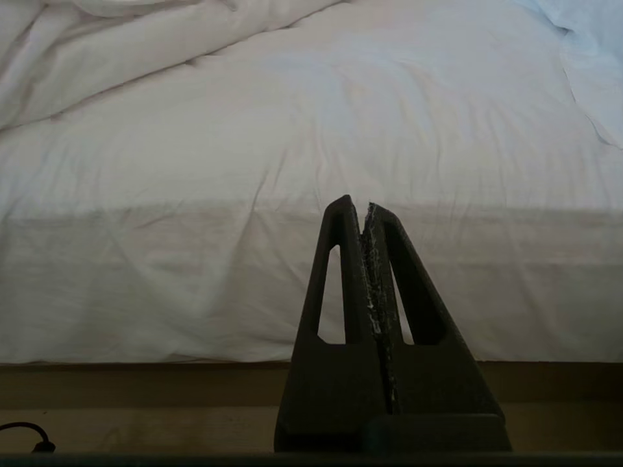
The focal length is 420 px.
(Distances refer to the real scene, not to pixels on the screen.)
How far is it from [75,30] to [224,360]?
41.4cm

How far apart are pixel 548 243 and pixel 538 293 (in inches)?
2.39

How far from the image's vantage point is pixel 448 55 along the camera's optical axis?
545 mm

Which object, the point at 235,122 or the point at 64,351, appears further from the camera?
the point at 64,351

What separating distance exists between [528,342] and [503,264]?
0.409 ft

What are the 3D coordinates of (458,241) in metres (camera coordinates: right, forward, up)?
(0.138, 0.386, -0.007)

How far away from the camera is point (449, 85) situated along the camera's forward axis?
0.47 meters

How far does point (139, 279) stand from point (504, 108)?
0.42m

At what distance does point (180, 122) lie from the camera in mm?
463

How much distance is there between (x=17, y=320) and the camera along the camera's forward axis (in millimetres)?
478

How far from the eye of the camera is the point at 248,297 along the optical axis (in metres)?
0.43

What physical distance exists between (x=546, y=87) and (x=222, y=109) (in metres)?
0.37

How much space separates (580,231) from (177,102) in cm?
45.1

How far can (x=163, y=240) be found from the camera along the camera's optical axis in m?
0.41

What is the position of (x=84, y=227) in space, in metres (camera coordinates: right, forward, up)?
(-0.219, 0.412, 0.006)

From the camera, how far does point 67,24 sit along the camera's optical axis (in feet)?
1.55

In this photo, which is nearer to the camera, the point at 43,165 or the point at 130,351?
the point at 43,165

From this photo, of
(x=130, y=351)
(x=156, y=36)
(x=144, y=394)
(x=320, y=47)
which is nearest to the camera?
(x=130, y=351)

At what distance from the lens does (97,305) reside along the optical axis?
1.507 ft

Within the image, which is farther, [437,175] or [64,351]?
[64,351]

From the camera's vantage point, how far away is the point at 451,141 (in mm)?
400

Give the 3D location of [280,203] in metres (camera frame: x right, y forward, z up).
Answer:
(-0.029, 0.390, 0.028)

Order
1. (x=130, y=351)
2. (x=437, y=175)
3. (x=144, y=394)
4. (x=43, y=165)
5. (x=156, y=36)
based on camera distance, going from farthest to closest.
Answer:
(x=144, y=394) > (x=156, y=36) > (x=130, y=351) > (x=43, y=165) > (x=437, y=175)
